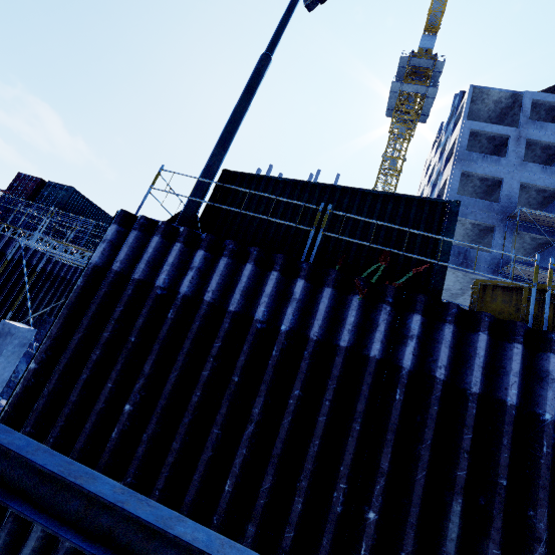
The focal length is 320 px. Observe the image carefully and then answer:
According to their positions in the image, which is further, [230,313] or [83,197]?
[83,197]

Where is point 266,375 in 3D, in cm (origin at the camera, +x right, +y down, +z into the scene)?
(-17, 156, 523)

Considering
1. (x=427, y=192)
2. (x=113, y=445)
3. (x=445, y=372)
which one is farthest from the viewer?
(x=427, y=192)

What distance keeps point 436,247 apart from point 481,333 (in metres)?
2.21

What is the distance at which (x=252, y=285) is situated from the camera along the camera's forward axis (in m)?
5.86

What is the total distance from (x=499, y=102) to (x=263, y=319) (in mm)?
31725

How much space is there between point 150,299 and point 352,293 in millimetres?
3640

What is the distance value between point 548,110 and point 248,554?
116ft

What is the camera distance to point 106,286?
6.20m

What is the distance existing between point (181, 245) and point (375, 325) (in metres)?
3.87

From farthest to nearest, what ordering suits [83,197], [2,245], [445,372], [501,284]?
[83,197]
[2,245]
[501,284]
[445,372]

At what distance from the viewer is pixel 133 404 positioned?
5.45 meters

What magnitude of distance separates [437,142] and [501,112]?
11.6m

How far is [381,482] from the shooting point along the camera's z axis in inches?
179

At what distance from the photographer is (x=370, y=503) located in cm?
450

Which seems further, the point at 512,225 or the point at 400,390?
the point at 512,225

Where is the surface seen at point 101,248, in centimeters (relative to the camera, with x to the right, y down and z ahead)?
(-345, -59, 649)

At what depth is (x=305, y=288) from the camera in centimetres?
564

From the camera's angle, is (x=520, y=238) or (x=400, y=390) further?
(x=520, y=238)

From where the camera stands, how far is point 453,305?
5100 mm

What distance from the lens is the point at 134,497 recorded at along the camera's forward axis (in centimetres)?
307

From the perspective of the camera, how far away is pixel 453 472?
4.47 metres

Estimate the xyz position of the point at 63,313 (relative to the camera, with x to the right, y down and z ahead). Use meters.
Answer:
(-3.94, 0.65, 6.16)
